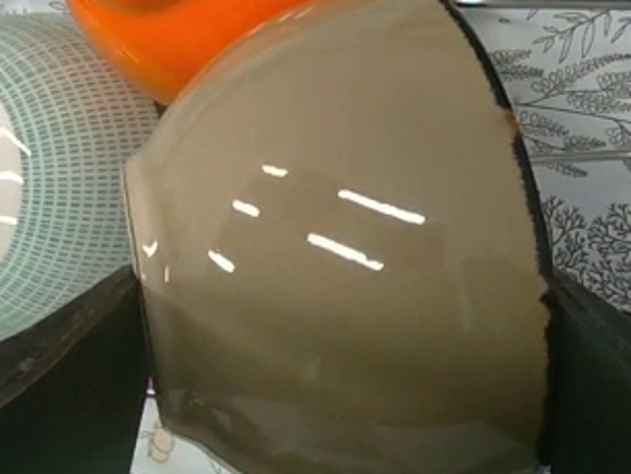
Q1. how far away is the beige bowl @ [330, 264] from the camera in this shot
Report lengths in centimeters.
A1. Somewhere near 11.8 centimeters.

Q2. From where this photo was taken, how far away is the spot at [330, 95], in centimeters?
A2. It's about 12.2 centimeters away.

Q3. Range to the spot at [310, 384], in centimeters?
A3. Its depth is about 12.2 centimeters.

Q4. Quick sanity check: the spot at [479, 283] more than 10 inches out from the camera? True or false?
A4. false

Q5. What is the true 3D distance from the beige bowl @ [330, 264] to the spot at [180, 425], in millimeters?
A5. Close to 41 millimeters.

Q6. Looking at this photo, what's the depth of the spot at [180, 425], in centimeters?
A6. It's about 13.6 centimeters away.

